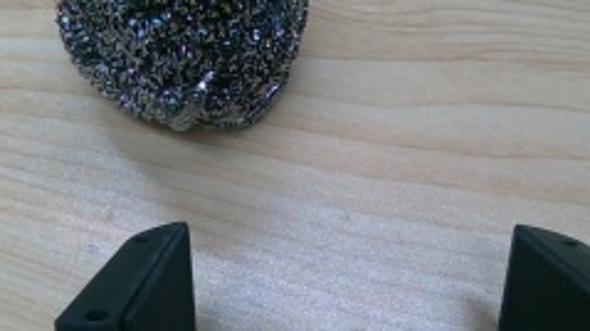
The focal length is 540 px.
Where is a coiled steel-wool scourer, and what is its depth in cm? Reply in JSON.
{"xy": [181, 16], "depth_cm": 10.0}
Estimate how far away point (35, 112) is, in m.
0.135
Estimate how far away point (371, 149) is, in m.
0.131
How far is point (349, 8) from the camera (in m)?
0.155
